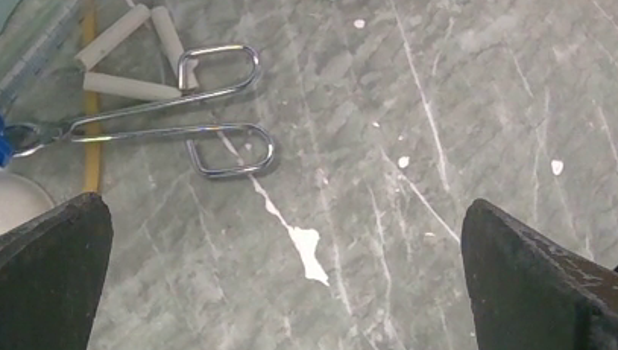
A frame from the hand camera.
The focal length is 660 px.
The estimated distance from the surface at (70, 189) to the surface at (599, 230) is 326 millimetres.
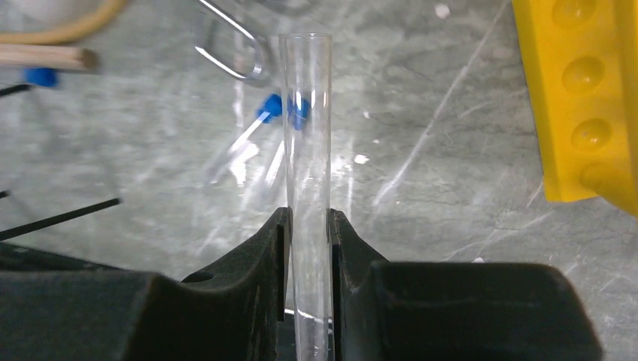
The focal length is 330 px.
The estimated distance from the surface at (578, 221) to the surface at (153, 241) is 310 millimetres.
